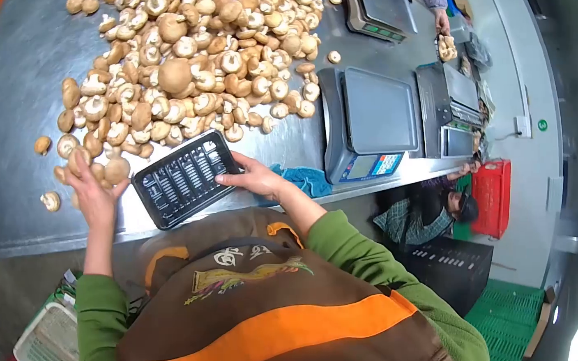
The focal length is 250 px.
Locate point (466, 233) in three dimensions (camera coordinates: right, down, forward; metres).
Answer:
(1.387, 0.406, 1.580)

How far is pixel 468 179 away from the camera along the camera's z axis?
173.8 cm

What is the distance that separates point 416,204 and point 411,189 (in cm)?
12.8

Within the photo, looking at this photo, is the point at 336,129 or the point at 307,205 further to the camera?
the point at 336,129

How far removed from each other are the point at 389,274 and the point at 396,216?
1.49m

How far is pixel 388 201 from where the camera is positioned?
1.79m

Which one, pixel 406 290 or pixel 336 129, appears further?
pixel 336 129

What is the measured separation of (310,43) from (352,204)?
1512 millimetres

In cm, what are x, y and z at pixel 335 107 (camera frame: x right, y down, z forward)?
(12.7, -20.1, 66.2)

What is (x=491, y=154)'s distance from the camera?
5.277 ft

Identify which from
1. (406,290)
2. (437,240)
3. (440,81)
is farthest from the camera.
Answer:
(437,240)

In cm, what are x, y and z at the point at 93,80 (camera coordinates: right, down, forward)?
(-40.1, -20.8, 36.9)

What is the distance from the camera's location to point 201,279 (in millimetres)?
244

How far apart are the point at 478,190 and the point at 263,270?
6.297 feet

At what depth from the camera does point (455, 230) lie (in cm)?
165.6

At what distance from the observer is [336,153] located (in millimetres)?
690

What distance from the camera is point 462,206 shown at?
1247 mm

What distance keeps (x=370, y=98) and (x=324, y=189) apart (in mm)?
292

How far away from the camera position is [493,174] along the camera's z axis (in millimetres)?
1412

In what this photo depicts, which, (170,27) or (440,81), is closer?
(170,27)

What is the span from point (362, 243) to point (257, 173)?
22.9 cm

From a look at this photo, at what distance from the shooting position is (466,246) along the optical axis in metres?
1.62

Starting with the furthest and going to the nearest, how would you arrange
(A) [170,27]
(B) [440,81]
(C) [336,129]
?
(B) [440,81]
(C) [336,129]
(A) [170,27]
